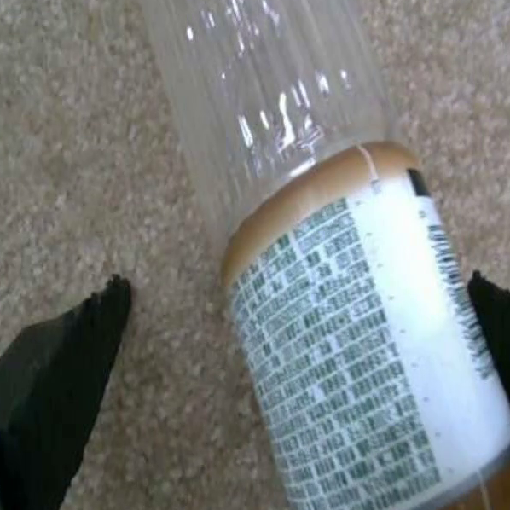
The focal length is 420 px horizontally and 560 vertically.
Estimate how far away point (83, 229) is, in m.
0.12
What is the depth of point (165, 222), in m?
0.12
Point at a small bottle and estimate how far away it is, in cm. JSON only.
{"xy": [387, 416], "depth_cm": 7.4}
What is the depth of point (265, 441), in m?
0.12
